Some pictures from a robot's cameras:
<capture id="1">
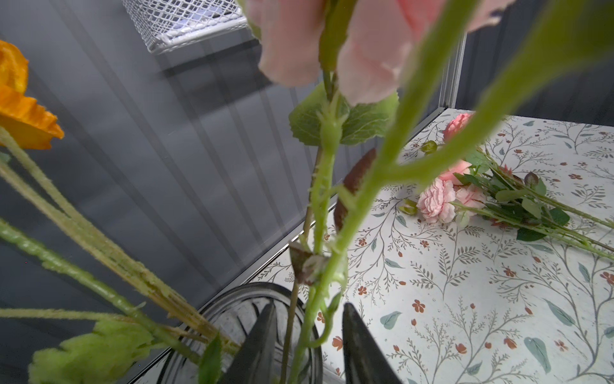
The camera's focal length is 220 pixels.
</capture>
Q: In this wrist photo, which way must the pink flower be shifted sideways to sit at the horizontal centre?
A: left
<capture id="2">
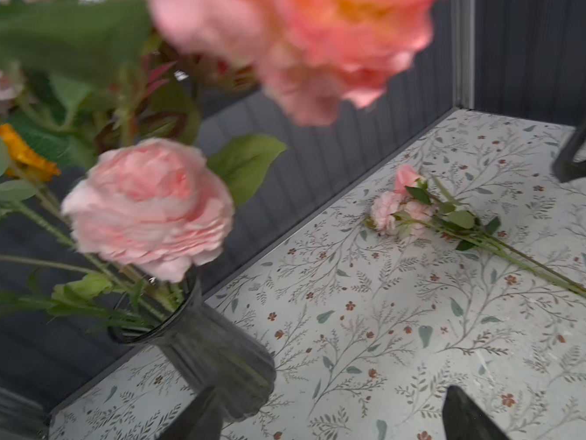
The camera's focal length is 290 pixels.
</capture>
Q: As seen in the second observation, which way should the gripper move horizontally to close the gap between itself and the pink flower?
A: left
